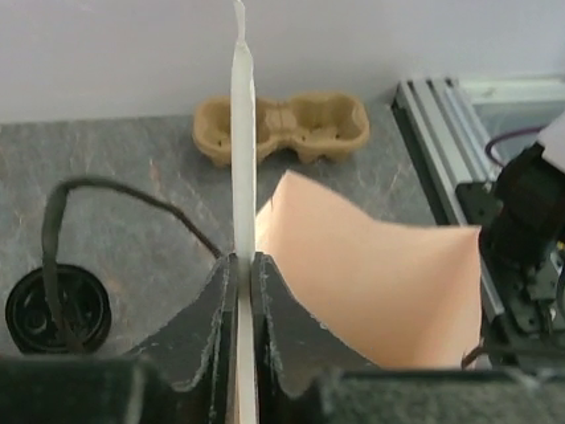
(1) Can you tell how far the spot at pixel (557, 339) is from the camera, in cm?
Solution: 52.4 cm or so.
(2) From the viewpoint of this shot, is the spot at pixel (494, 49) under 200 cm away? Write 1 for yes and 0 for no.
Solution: 1
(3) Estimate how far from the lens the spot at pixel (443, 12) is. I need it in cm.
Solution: Estimated at 70.1 cm.
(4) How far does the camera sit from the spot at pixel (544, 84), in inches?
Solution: 31.4 in from the camera.
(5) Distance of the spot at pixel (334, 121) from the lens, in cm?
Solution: Maybe 68.1 cm.
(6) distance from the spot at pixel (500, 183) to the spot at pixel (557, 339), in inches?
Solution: It comes to 6.5 in.
